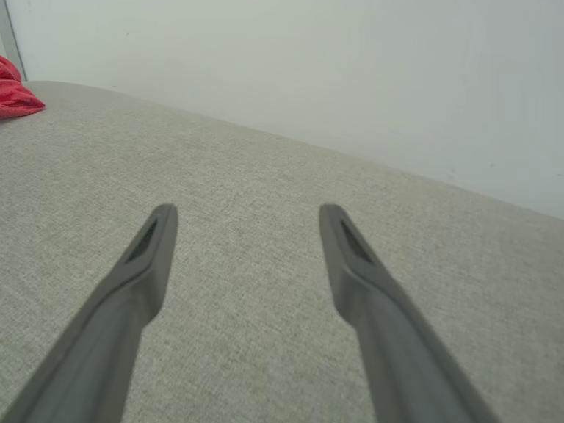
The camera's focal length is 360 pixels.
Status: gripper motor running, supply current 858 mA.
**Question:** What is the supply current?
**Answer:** The supply current is 858 mA.

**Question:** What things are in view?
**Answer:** Two grey gripper fingers, a red fabric-like item, a grey speckled surface and a pale wall.

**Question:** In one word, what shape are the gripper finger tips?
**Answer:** Rounded

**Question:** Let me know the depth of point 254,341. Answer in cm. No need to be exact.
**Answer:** roughly 17 cm

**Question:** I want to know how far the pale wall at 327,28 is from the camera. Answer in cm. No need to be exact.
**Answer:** roughly 46 cm

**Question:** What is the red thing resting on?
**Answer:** the grey speckled surface

